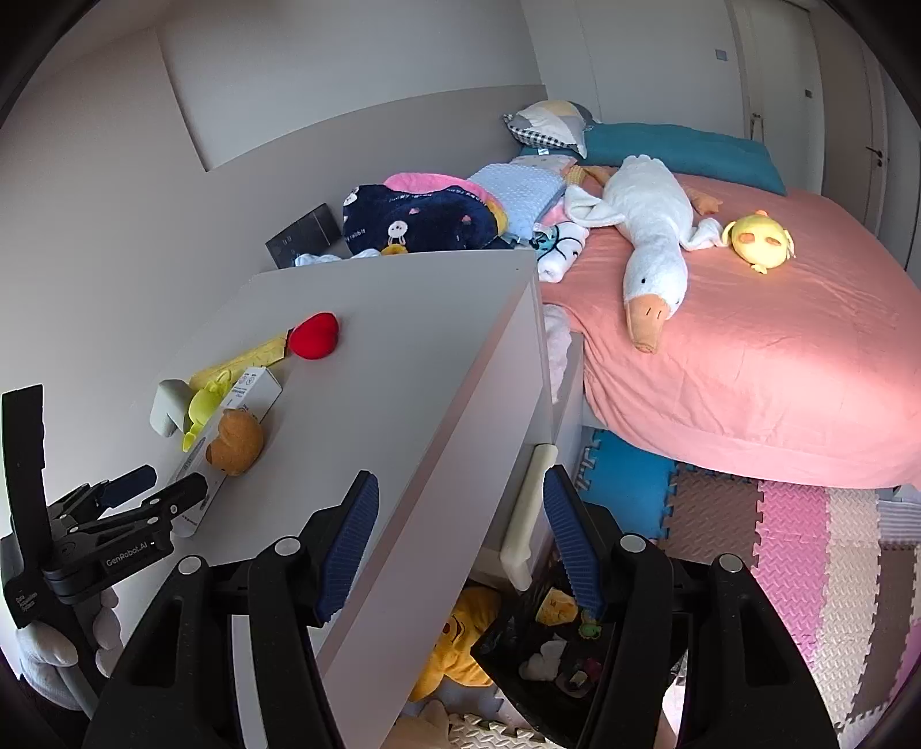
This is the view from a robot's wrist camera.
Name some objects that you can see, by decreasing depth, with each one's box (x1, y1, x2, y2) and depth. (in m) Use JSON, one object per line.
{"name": "teal pillow", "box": [579, 123, 787, 196], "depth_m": 1.135}
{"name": "white goose plush", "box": [565, 155, 725, 353], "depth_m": 0.731}
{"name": "yellow plush toy", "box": [409, 587, 501, 702], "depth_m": 0.697}
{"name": "black box", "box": [266, 203, 341, 268], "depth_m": 0.623}
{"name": "dark blue pillow", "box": [342, 184, 498, 254], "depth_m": 0.589}
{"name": "red heart plush", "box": [288, 312, 339, 360], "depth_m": 0.273}
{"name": "white box", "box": [170, 367, 281, 538], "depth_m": 0.241}
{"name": "yellow-green plush toy", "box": [182, 369, 234, 452], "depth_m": 0.235}
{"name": "brown plush toy", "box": [205, 409, 264, 476], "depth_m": 0.199}

